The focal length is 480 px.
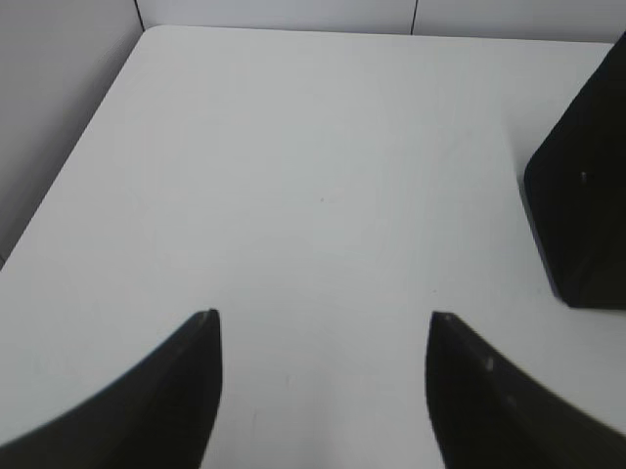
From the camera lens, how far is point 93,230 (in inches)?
16.77

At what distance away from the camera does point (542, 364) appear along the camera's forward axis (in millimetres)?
362

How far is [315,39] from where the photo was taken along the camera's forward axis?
66.0 cm

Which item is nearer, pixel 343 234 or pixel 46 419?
pixel 46 419

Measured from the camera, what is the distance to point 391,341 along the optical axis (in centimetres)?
36.9

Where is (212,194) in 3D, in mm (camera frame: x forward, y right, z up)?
(460, -96, 22)

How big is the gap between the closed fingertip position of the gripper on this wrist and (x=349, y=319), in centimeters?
26.5

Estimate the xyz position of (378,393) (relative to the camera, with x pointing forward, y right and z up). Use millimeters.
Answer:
(344, 46, -125)

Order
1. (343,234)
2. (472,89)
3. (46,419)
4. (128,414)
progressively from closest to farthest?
(128,414) < (46,419) < (343,234) < (472,89)

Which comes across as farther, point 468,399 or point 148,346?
point 148,346

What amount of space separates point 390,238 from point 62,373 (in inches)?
11.00

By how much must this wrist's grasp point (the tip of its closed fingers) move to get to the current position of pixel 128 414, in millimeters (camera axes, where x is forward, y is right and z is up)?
(-46, -31, 2)

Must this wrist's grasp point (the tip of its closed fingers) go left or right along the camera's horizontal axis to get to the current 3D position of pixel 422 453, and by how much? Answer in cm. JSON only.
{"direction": "right", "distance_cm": 7.0}

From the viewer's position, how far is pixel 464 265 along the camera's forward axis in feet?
1.37

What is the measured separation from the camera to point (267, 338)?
0.37 m

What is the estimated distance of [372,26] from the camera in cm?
67.2

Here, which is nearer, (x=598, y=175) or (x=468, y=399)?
(x=468, y=399)

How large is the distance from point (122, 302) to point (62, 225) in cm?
10.6

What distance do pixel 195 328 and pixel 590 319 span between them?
0.38m

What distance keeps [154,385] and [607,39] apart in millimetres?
796

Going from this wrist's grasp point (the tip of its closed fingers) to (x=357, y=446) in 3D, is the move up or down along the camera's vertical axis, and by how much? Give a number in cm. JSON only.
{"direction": "down", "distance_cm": 12.0}

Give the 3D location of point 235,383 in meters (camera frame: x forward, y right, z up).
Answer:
(0.344, -0.055, -0.118)

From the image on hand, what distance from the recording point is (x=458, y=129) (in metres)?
0.54

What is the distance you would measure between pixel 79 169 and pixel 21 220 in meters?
0.07

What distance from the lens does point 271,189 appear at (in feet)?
1.54

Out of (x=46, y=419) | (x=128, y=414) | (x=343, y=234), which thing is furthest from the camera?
(x=343, y=234)

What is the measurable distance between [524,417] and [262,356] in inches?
11.82
